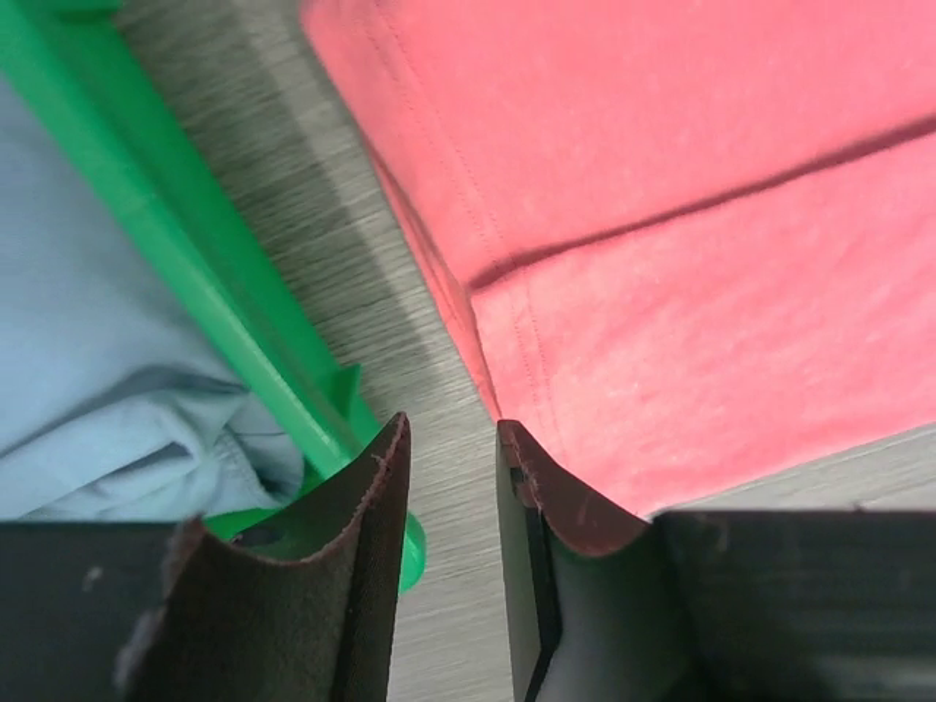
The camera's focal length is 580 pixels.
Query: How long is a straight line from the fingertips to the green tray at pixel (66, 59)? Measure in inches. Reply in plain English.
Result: Something like 4.5 inches.
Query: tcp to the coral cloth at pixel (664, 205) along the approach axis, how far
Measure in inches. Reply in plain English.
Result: 3.1 inches ahead.
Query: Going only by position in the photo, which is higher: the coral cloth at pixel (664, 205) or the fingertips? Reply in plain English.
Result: In the photo, the coral cloth at pixel (664, 205) appears higher than the fingertips.
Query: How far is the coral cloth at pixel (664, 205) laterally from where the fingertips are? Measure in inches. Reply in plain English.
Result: My estimate is 2.7 inches to the right.
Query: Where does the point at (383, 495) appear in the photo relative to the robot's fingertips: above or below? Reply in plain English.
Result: The point at (383, 495) appears below the robot's fingertips in the photo.
